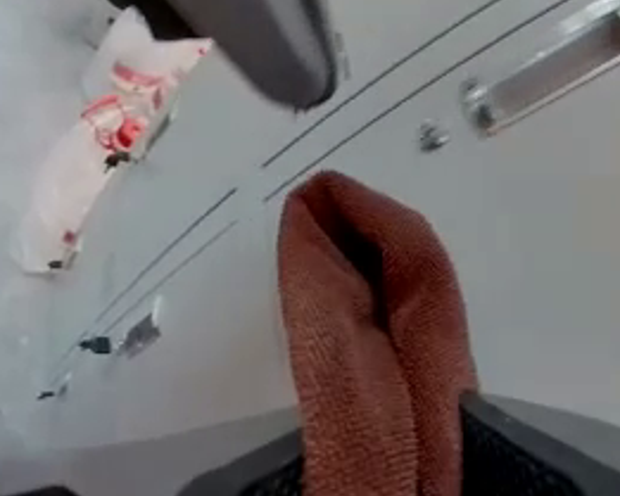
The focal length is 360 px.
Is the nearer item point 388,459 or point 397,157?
point 388,459

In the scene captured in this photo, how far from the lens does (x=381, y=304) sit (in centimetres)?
9.8

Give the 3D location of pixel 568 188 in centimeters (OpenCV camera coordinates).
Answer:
(10.9, -2.4, 12.5)

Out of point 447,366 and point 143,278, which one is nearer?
point 447,366

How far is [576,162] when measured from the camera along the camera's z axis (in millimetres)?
124

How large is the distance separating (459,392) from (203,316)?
10.28 inches

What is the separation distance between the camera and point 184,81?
51.7 centimetres

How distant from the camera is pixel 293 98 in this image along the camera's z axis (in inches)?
4.90

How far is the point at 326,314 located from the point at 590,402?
111 mm

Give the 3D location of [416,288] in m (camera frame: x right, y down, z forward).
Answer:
(0.028, 0.011, 0.095)

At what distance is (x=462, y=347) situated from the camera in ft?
0.298

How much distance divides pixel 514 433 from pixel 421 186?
0.137m

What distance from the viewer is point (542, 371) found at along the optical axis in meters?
0.122

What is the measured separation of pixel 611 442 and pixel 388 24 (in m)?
0.284

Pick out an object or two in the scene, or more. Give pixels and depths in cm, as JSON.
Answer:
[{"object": "long handle", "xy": [564, 70], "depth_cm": 13.2}, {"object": "cloth", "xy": [374, 414], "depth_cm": 7.5}]

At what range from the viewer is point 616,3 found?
11.3cm

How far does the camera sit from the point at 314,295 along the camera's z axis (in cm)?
9.7

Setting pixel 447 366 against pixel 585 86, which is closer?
pixel 447 366
